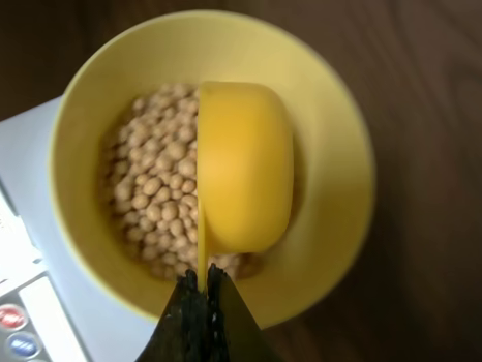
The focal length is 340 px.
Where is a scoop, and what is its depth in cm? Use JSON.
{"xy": [244, 130], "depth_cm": 10.8}
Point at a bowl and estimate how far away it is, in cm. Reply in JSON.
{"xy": [189, 47], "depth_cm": 14.1}
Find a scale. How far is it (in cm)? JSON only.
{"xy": [14, 314], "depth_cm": 15.8}
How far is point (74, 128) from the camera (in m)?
0.122
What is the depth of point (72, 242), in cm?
10.7
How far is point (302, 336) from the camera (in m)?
0.198
